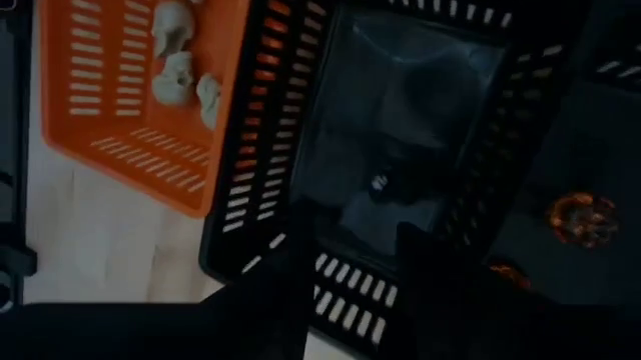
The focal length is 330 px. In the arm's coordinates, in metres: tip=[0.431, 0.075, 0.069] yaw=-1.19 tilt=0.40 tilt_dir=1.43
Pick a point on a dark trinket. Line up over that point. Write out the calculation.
Dark trinket: at (386, 175)
Spot straight below the gripper: (388, 197)
Gap right in the image ~ -0.001 m
Gap up in the image ~ 0.011 m
Image right, in the arm's axes = (cos(yaw), sin(yaw)) = (cos(-1.19), sin(-1.19)) = (0.372, -0.928)
Image up, in the arm's axes = (-sin(yaw), cos(yaw)) = (0.928, 0.372)
Move = gap right * image right + gap up * image up = -0.001 * (0.372, -0.928) + 0.011 * (0.928, 0.372) = (0.010, 0.005) m
Goal = tip + move = (0.431, 0.075) + (0.010, 0.005) = (0.441, 0.080) m
Distance to move = sqrt(0.010**2 + 0.005**2) = 0.011 m
Lined up to begin with (within 0.02 m)? 0.011 < 0.02, so yes
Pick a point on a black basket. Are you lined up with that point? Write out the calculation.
Black basket: at (402, 140)
Spot straight below the gripper: (388, 197)
Gap right in the image ~ 0.007 m
Gap up in the image ~ 0.030 m
Image right, in the arm's axes = (cos(yaw), sin(yaw)) = (cos(-1.19), sin(-1.19)) = (0.372, -0.928)
Image up, in the arm's axes = (-sin(yaw), cos(yaw)) = (0.928, 0.372)
Move = gap right * image right + gap up * image up = 0.007 * (0.372, -0.928) + 0.030 * (0.928, 0.372) = (0.030, 0.005) m
Goal = tip + move = (0.431, 0.075) + (0.030, 0.005) = (0.461, 0.080) m
Distance to move = sqrt(0.030**2 + 0.005**2) = 0.030 m
Lined up (within 0.02 m)? 0.030 >= 0.02, so no
